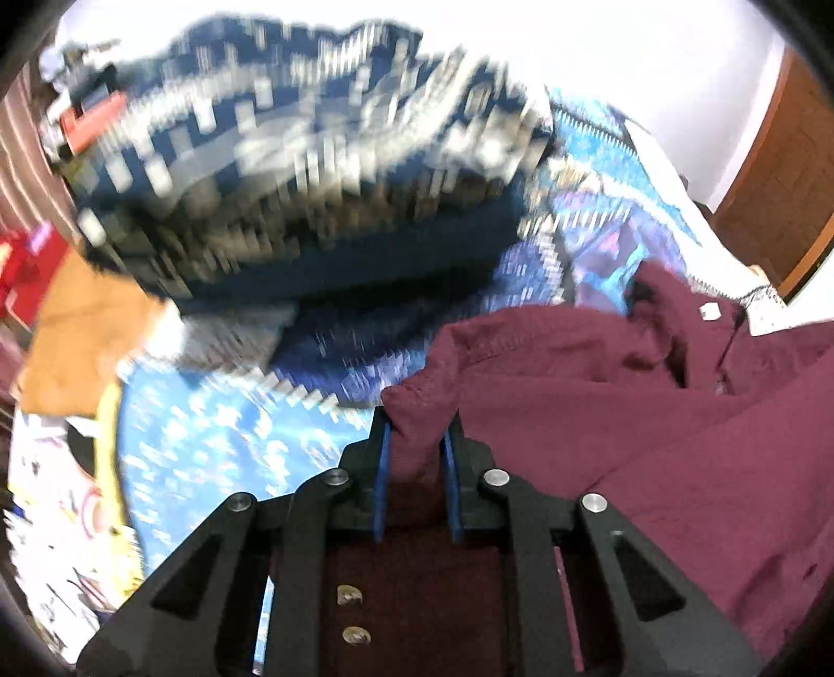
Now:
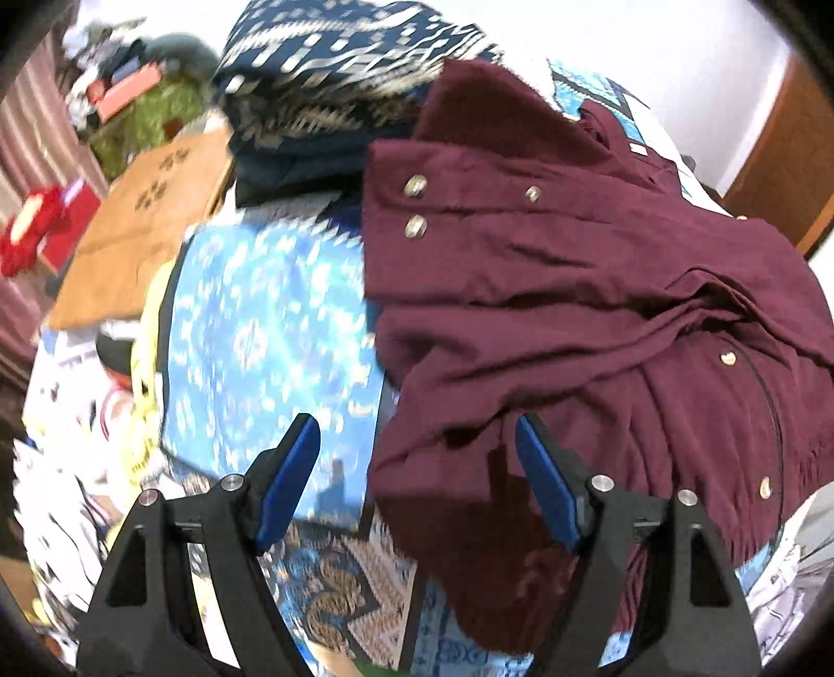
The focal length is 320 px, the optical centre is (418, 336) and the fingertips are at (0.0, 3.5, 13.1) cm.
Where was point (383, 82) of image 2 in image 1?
[316, 185]
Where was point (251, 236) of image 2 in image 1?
[190, 398]
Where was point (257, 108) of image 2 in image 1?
[144, 250]
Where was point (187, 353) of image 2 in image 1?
[151, 516]
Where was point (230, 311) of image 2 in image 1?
[186, 491]
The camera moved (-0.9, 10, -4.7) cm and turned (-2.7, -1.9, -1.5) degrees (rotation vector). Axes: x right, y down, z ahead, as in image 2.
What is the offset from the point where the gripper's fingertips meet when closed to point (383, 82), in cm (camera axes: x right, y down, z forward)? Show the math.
Same point in image 1: (316, 185)
Lens distortion: too large to triangulate
Estimated depth ≈ 15.7 cm
Right of the camera ≈ -2.2 cm
Down from the camera ≈ -16.4 cm
From the fingertips = (right, down, depth) − fingertips = (-2.2, -16.4, 15.7) − (0.0, 3.5, 13.1) = (-2.2, -19.9, 2.6) cm
If I closed now, would that point be between the fingertips? no
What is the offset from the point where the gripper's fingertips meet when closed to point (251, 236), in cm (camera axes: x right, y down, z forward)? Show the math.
Same point in image 1: (190, 398)
Lens distortion: too large to triangulate
Estimated depth ≈ 20.5 cm
Right of the camera ≈ -12.3 cm
Down from the camera ≈ -7.4 cm
From the fingertips = (right, down, depth) − fingertips = (-12.3, -7.4, 20.5) − (0.0, 3.5, 13.1) = (-12.3, -10.9, 7.4) cm
If I closed now, would that point be between the fingertips? no
